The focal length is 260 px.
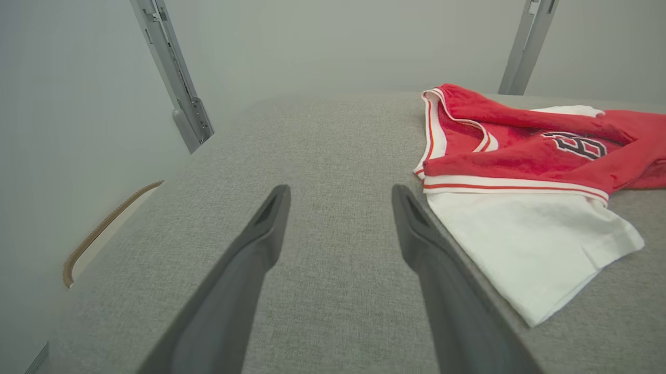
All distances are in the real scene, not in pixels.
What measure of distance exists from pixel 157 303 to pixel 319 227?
0.451 ft

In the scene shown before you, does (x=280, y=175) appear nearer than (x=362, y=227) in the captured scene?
No

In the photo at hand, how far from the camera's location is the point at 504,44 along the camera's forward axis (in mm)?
640

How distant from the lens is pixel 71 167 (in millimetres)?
460

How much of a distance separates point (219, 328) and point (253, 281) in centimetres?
1.6

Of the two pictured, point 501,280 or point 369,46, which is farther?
point 369,46

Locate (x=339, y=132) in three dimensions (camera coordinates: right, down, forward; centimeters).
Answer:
(0.9, -6.3, 34.3)

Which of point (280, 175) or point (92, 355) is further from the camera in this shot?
point (280, 175)

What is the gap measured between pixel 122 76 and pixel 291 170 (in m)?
0.573

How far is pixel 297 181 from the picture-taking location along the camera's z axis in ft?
0.890

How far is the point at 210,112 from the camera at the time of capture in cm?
90.7

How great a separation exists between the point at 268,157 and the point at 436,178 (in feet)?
0.638

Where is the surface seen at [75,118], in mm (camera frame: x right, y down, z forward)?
(-497, -119, 467)

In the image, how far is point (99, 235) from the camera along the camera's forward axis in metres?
0.504

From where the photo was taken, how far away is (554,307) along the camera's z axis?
16.3cm

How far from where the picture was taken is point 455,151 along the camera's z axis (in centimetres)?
27.6

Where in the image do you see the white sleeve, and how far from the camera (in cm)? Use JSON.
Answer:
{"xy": [531, 249], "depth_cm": 18.9}

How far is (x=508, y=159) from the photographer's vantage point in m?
0.239
